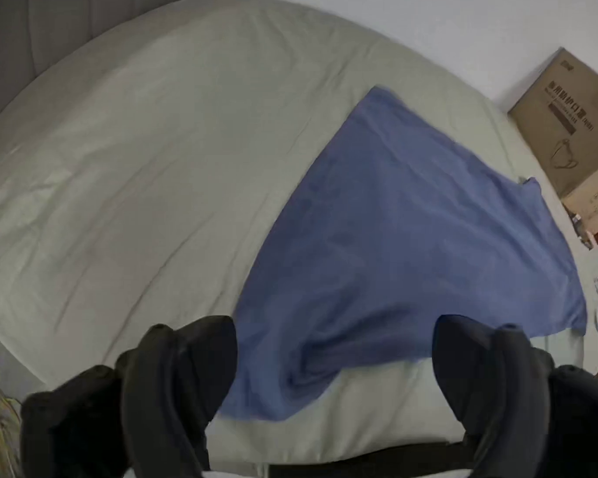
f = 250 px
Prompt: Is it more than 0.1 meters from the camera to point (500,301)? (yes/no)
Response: yes

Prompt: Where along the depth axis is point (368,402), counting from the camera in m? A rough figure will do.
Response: 0.17 meters

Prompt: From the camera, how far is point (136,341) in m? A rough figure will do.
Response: 0.16 meters

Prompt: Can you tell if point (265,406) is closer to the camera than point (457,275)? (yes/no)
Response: yes

